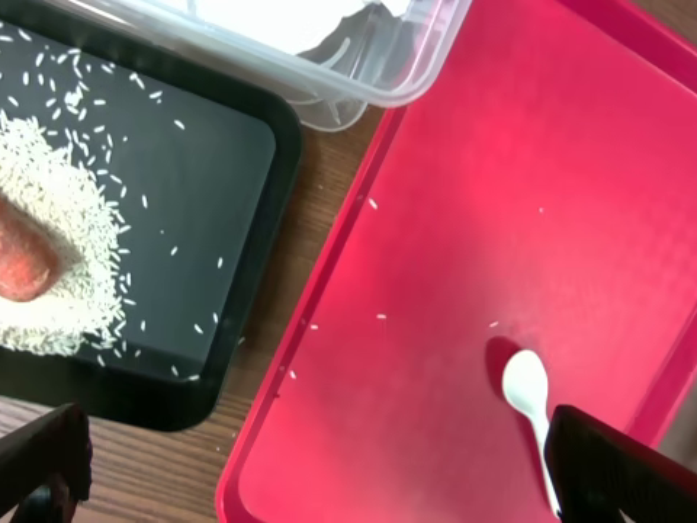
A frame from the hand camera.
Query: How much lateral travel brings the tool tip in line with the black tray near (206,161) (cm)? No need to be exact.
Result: 6 to the left
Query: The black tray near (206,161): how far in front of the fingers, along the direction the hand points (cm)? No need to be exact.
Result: 19
